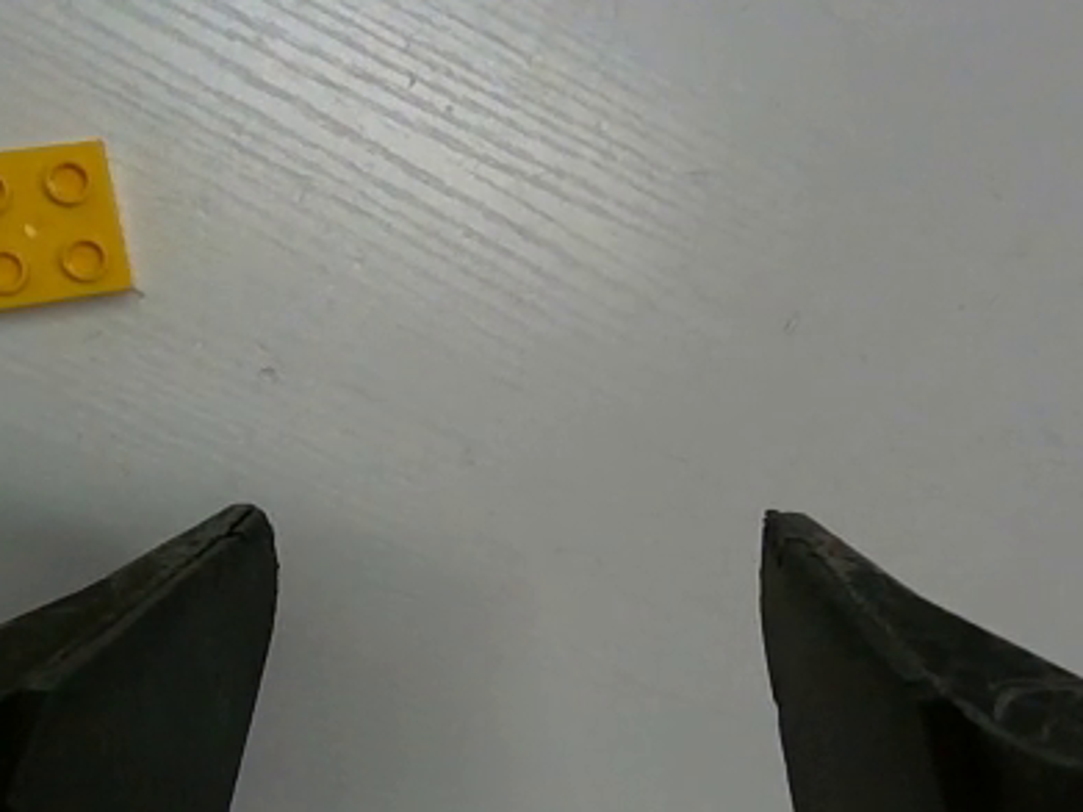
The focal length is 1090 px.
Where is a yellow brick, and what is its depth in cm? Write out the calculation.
Location: (34, 209)
Edge pixels: (25, 152), (49, 302)
Size in pixels = sqrt((49 - 25)^2 + (302 - 152)^2) = 152 px
Physical size ≈ 3.1 cm
Depth = focal length * physical size / size in pixels = 1090 * 3.1 / 152 = 22.2 cm
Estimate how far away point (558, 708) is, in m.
0.297
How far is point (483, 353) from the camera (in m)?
0.278
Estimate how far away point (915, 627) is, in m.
0.100
